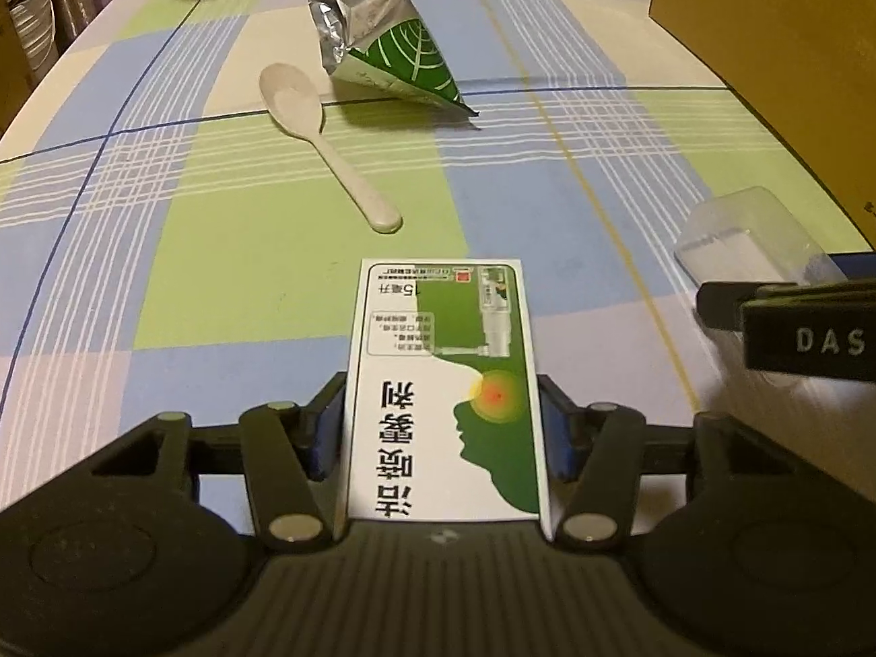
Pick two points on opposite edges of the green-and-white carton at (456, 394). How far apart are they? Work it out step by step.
True size: about 5.2 cm
Opposite edges: (346, 394), (538, 395)
Size in pixels = sqrt((538 - 346)^2 + (395 - 394)^2) = 192 px
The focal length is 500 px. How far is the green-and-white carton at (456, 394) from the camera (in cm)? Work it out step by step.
Distance from the camera = focal length * true size / size in pixels = 500 * 5.2 / 192 = 13.5 cm
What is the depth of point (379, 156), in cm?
26.2
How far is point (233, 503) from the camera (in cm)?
14.1
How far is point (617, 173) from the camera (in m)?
0.259
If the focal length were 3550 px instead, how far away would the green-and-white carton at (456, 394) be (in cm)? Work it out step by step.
Distance from the camera = focal length * true size / size in pixels = 3550 * 5.2 / 192 = 96.1 cm
